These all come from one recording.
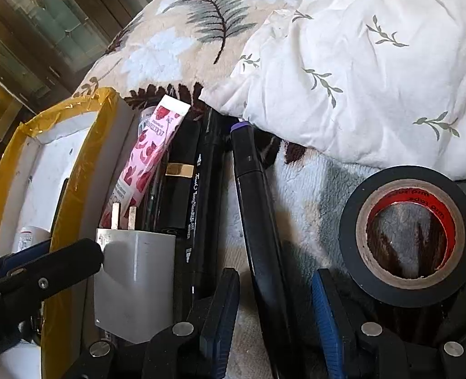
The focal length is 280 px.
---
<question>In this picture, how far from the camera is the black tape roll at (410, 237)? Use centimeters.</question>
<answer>The estimated depth of the black tape roll at (410, 237) from the camera is 10.3 centimetres.</answer>
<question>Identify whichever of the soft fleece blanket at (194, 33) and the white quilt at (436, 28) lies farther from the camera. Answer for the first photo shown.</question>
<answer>From the camera's viewpoint, the farther of the soft fleece blanket at (194, 33) and the white quilt at (436, 28) is the soft fleece blanket.</answer>
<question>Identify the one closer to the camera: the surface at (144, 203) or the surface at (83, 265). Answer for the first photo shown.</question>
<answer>When the surface at (144, 203) and the surface at (83, 265) are compared by distance to the camera, the closer is the surface at (83, 265).</answer>
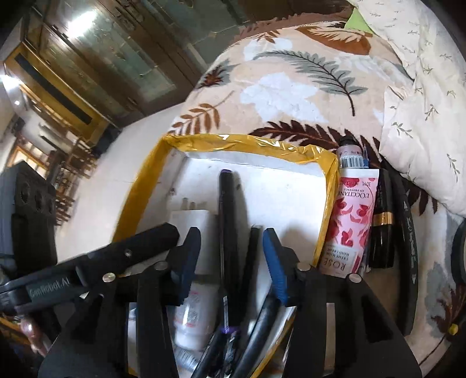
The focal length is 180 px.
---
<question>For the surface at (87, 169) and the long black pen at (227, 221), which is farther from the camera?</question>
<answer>Comparing the long black pen at (227, 221) and the surface at (87, 169), the more distant object is the surface at (87, 169).</answer>
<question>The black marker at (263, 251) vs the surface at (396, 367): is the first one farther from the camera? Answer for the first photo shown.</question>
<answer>yes</answer>
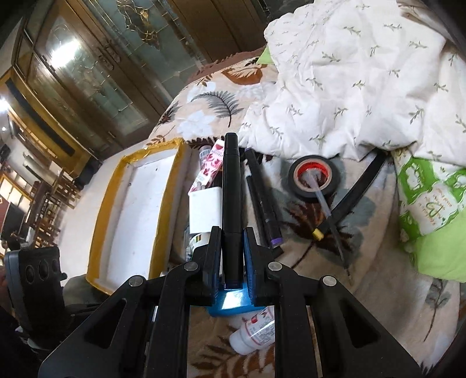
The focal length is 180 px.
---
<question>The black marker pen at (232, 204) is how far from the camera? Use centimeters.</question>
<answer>Judging by eye, the black marker pen at (232, 204) is 12.8 centimetres from the camera.</answer>
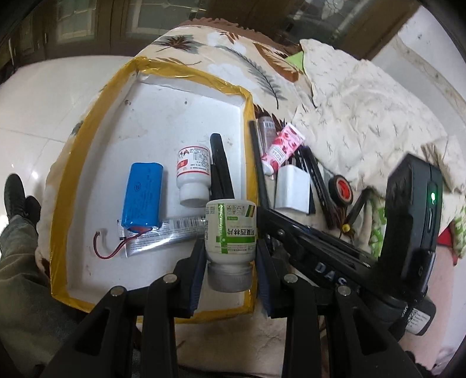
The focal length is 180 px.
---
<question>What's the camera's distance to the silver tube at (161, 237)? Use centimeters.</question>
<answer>The distance between the camera and the silver tube at (161, 237) comes out to 15.4 centimetres.</answer>
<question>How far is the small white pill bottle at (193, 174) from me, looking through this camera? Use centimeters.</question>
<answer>Measured from the camera, the small white pill bottle at (193, 174) is 16.7 centimetres away.</answer>
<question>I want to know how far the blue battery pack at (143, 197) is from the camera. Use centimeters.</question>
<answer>Judging by eye, the blue battery pack at (143, 197) is 14.8 centimetres from the camera.</answer>
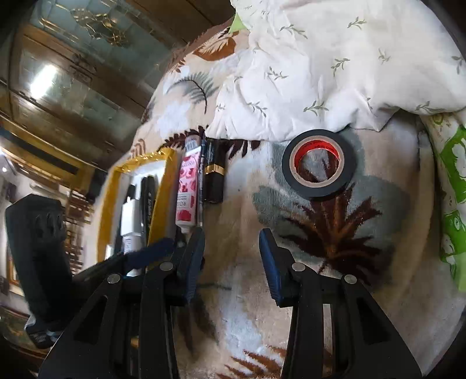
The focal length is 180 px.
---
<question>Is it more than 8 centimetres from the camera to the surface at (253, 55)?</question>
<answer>yes</answer>
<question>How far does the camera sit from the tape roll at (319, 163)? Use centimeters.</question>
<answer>Measured from the camera, the tape roll at (319, 163) is 14.2 centimetres away.</answer>
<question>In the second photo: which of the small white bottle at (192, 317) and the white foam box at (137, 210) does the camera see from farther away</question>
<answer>Measured from the camera, the farther of the small white bottle at (192, 317) and the white foam box at (137, 210) is the white foam box.</answer>
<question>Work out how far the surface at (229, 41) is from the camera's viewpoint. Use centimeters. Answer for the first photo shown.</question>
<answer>The surface at (229, 41) is at a depth of 22.5 centimetres.</answer>
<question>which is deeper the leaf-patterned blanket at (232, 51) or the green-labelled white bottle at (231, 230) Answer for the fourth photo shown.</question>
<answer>Comparing the leaf-patterned blanket at (232, 51) with the green-labelled white bottle at (231, 230), the object at greater depth is the leaf-patterned blanket.</answer>
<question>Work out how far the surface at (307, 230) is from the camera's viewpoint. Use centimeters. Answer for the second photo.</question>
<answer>Relative to the camera, the surface at (307, 230) sits at a depth of 13.1 centimetres.</answer>
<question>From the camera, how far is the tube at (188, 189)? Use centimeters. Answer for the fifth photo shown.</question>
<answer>The tube at (188, 189) has a depth from the camera of 20.2 centimetres.</answer>
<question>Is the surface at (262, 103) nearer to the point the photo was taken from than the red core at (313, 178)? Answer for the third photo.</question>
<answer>no</answer>
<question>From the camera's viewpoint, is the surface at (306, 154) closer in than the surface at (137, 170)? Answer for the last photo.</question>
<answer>yes</answer>
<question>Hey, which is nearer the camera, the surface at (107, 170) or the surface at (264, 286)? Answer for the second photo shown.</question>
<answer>Looking at the surface at (107, 170) and the surface at (264, 286), the camera sits closer to the surface at (264, 286).</answer>
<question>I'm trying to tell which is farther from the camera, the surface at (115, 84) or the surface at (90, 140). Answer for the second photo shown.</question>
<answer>For the surface at (115, 84) versus the surface at (90, 140), the deeper object is the surface at (90, 140).</answer>
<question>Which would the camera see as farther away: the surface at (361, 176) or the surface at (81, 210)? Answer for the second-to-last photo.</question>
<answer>Out of the surface at (361, 176) and the surface at (81, 210), the one further from the camera is the surface at (361, 176).</answer>
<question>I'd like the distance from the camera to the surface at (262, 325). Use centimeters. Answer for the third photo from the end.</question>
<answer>The surface at (262, 325) appears at a camera distance of 12.3 centimetres.</answer>
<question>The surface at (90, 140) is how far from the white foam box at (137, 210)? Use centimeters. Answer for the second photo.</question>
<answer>Between the white foam box at (137, 210) and the surface at (90, 140), the distance is 276.9 centimetres.</answer>
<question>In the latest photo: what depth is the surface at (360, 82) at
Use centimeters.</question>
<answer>The estimated depth of the surface at (360, 82) from the camera is 9.8 centimetres.</answer>
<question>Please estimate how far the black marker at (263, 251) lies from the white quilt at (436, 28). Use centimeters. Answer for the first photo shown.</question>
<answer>Between the black marker at (263, 251) and the white quilt at (436, 28), the distance is 12.4 centimetres.</answer>
